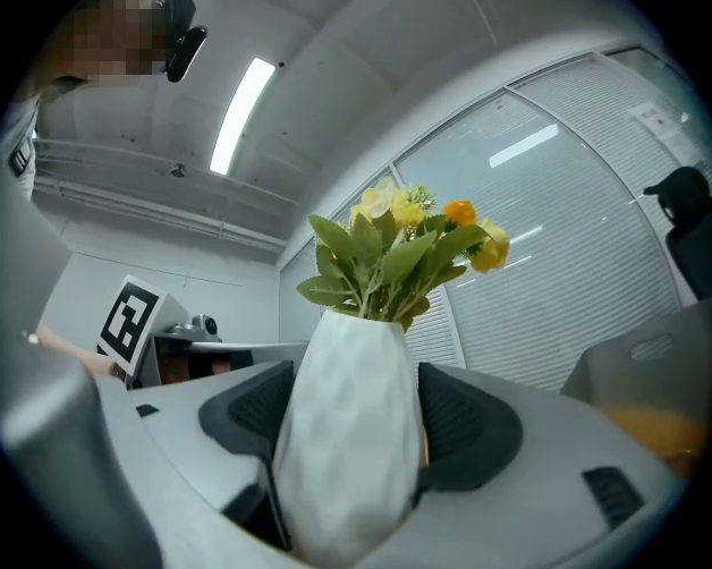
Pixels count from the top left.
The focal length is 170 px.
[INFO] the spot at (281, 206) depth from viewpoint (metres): 2.52
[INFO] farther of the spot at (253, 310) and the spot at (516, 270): spot at (253, 310)
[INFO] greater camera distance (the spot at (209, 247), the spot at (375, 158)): spot at (209, 247)
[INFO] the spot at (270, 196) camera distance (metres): 2.36
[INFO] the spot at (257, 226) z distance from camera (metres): 2.49
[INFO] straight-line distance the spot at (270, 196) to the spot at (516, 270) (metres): 3.02
